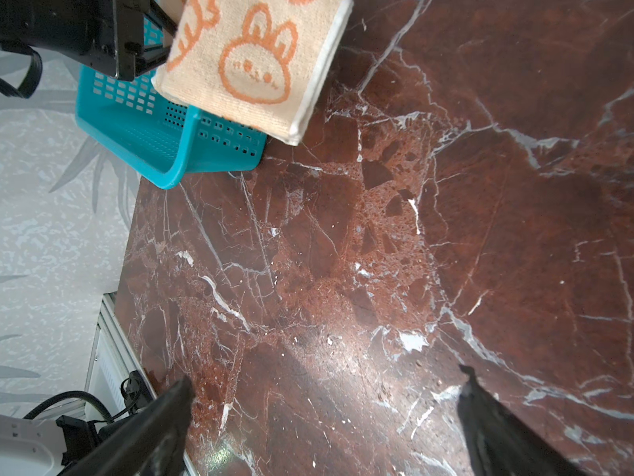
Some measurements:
(1) When you look at this photo, can you tell me which of the two, the point at (x=574, y=346) or the point at (x=459, y=171), is positioned farther away from the camera that took it?
[A] the point at (x=574, y=346)
[B] the point at (x=459, y=171)
Solution: B
(2) How do the point at (x=173, y=249) and the point at (x=118, y=255) compare, which is closer to the camera?
[A] the point at (x=118, y=255)
[B] the point at (x=173, y=249)
Solution: B
(3) Depth-wise, which is further back, the point at (x=452, y=54) or the point at (x=511, y=377)?
[A] the point at (x=511, y=377)
[B] the point at (x=452, y=54)
Solution: B
(4) Estimate the distance between the camera and the point at (x=83, y=116).
[A] 36.5 cm
[B] 17.6 cm
Solution: A
(5) how far is it the point at (x=118, y=255) to the point at (x=173, y=249)
[A] 27.9 cm
[B] 44.9 cm
Solution: A
